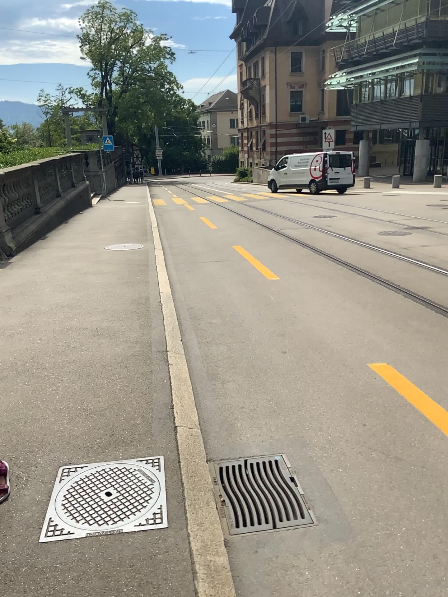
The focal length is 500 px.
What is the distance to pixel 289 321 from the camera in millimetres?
4617

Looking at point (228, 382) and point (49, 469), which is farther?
point (228, 382)

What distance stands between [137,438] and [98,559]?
2.72 feet

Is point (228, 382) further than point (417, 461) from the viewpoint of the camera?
Yes

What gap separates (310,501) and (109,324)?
111 inches

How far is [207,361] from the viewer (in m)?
3.85

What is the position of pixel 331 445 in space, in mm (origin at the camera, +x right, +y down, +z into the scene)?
(593, 841, 2719)

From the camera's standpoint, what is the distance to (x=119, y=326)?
455 centimetres

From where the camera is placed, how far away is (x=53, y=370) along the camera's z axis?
3.58 m

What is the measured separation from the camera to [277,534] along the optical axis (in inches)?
82.4

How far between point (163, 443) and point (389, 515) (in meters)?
1.15

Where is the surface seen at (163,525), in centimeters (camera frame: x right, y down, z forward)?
(-25, 96, 205)

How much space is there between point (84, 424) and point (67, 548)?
0.95 metres

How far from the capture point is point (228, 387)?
11.2ft

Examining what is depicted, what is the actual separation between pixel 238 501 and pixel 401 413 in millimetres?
1277

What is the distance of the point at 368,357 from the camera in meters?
3.85

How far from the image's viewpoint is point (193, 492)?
2.27 metres

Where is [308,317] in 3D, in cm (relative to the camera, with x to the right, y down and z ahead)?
(80, 24, 469)

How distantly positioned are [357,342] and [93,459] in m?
2.43

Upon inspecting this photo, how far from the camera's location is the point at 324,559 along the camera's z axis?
1946mm
